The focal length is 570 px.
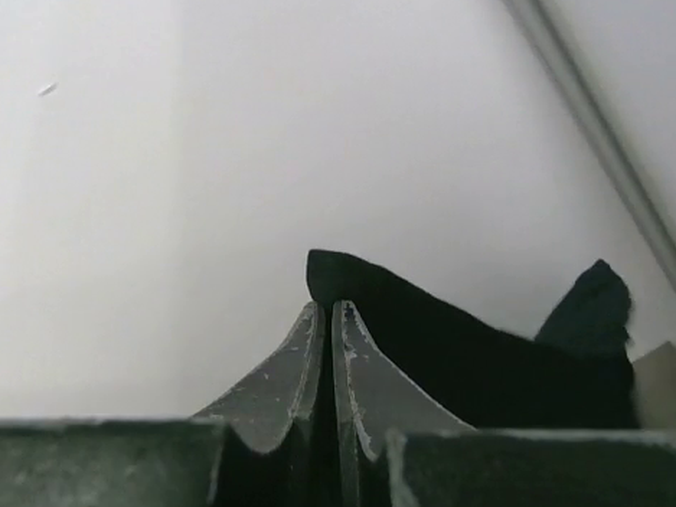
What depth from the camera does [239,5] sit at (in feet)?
1.57

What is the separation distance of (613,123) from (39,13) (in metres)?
0.54

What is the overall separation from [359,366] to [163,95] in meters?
0.48

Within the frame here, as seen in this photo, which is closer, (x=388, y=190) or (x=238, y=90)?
(x=238, y=90)

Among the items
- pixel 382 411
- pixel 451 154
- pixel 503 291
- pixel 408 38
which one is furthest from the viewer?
pixel 503 291

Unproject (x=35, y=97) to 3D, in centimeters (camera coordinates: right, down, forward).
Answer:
(-27.2, -14.1, 50.2)

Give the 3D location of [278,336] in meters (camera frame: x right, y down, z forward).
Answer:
(-0.071, 0.099, 0.682)

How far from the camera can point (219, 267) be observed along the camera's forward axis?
2.036 feet

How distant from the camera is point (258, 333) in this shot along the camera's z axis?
2.218 ft

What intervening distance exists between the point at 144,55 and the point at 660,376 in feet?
2.30

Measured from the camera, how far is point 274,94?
0.53 metres

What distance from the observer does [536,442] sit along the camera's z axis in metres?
0.03

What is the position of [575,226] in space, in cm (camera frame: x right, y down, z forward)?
(27.4, -3.1, 64.5)

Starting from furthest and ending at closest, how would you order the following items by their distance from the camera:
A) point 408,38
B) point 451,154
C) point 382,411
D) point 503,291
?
point 503,291 → point 451,154 → point 408,38 → point 382,411

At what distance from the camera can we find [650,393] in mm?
702

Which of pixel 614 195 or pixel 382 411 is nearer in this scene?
pixel 382 411

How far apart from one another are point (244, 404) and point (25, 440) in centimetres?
5.0

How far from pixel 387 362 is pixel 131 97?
1.587 ft

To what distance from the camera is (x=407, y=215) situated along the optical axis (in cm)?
61.3

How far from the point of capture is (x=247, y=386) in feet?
0.29

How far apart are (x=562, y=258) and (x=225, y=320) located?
40.4 centimetres

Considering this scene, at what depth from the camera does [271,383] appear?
0.09 metres

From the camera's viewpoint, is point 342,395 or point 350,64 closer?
point 342,395
